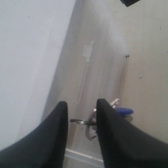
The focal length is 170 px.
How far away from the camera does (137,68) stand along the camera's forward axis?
361mm

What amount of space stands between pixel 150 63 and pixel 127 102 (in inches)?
3.66

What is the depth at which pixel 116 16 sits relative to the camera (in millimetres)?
424

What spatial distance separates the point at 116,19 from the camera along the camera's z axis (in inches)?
16.59

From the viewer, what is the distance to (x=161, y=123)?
31.2 cm

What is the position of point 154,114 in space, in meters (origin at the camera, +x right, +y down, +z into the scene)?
(0.127, 0.054, 0.320)

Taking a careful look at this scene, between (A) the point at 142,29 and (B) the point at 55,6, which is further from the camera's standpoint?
(A) the point at 142,29

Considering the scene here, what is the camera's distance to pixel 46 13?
19.2cm

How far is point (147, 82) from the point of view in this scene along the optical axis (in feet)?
1.127

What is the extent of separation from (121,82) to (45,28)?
8.78 inches

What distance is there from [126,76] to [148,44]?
0.081 m

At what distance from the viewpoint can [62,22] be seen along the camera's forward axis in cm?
18.0

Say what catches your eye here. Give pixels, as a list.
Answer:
- fob (123, 110)
- ring (80, 121)

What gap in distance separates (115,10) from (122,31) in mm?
71

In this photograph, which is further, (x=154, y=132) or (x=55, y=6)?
(x=154, y=132)

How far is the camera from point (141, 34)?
1.252 ft

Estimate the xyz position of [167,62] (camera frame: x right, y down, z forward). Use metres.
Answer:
(0.162, -0.042, 0.341)
